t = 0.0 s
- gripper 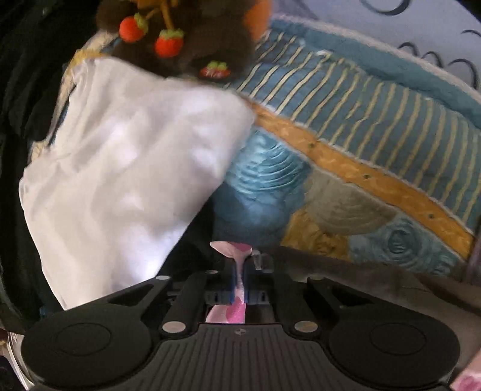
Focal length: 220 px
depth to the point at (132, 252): 14 centimeters
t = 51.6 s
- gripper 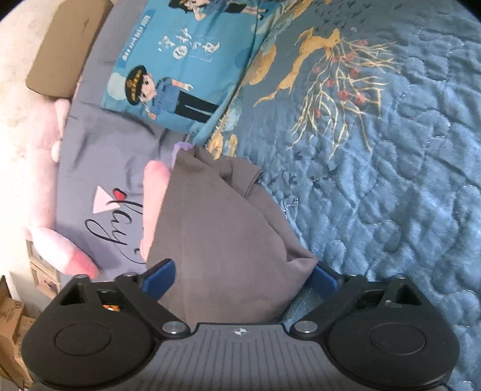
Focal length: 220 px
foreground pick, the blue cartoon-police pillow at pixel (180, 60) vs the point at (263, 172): the point at (263, 172)
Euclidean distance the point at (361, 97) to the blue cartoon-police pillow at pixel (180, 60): 39 centimeters
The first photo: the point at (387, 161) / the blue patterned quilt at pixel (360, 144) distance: 3 centimeters
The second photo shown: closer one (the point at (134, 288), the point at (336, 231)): the point at (134, 288)
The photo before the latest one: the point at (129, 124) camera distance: 16 centimeters
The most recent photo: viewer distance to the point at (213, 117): 42 centimeters
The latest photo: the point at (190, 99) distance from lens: 40 centimeters
